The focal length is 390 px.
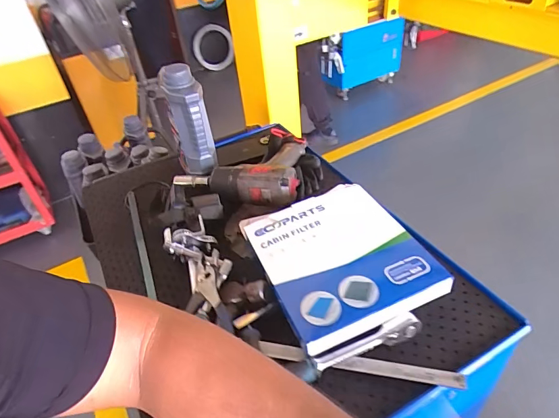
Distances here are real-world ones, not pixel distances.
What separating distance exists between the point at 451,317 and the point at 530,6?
1.045m

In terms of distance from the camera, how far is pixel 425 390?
0.448 metres

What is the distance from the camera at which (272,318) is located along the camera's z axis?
0.535m

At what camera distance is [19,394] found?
9.84 inches

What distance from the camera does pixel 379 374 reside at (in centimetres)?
46.6

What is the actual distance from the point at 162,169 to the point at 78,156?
37.4 cm

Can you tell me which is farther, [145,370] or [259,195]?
[259,195]

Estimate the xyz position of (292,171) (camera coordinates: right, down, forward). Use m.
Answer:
(0.024, -0.068, 0.719)

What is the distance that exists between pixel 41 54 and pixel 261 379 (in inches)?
89.08

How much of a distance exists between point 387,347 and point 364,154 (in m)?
2.286

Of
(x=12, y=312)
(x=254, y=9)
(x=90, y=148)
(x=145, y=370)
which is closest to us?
(x=12, y=312)

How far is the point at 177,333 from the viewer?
0.311 m

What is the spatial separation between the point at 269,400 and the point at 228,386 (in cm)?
3.1

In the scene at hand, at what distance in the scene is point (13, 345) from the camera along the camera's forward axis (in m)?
0.239

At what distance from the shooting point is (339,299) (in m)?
0.496

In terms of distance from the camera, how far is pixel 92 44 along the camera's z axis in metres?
1.688

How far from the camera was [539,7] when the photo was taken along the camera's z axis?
3.674 ft

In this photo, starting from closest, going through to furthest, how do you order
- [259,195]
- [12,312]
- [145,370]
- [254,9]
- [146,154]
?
[12,312]
[145,370]
[259,195]
[146,154]
[254,9]

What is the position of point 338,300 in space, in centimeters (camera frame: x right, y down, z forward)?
(7.4, 11.5, 49.4)

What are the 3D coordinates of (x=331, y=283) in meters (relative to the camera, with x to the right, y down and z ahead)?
(0.068, 0.098, 0.515)

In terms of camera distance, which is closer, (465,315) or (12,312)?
(12,312)

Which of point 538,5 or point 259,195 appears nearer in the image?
point 259,195

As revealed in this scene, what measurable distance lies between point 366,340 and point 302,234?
0.176 m
